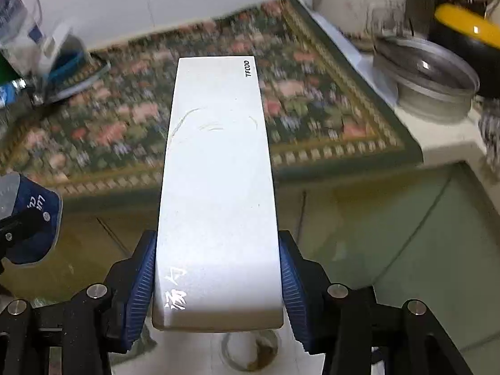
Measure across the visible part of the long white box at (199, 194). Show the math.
Actual size ≈ 5.1 cm
Opposite edges: (160, 196), (274, 193)
Size in pixels = √((274 − 160)² + (196 − 193)²) = 114 px
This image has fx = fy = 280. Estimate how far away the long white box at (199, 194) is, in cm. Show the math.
Distance = focal length × actual size ÷ size in pixels = 280 × 5.1 ÷ 114 = 12.5 cm
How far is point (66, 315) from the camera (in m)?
0.061
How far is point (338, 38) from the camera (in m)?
0.500
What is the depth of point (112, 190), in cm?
34.9
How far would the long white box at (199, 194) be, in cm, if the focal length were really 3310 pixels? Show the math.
Distance = focal length × actual size ÷ size in pixels = 3310 × 5.1 ÷ 114 = 148.1 cm
